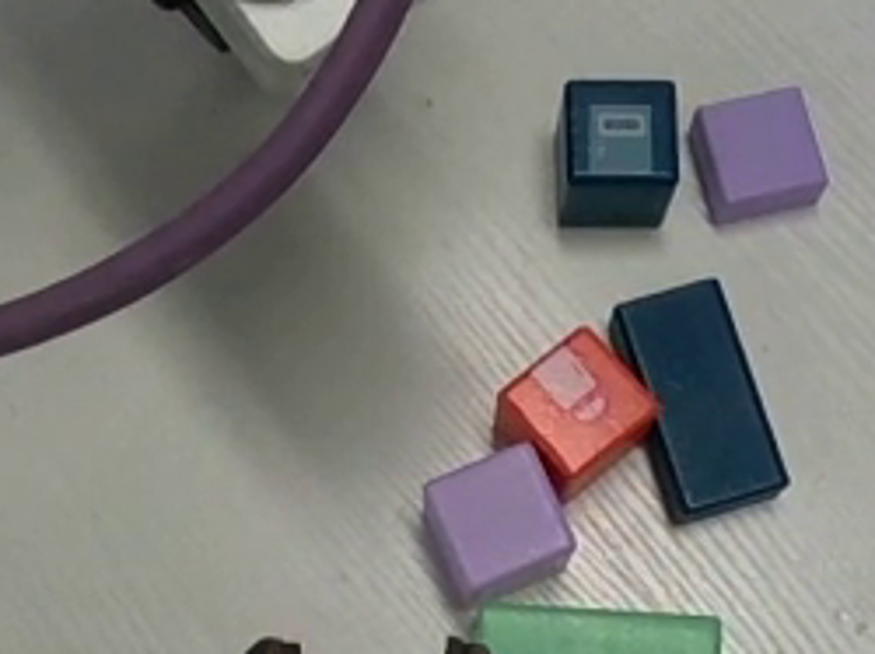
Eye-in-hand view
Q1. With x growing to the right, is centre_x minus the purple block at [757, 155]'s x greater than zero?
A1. No

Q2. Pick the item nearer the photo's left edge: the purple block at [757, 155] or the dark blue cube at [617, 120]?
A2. The dark blue cube

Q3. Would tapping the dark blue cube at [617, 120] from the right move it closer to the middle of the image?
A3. Yes

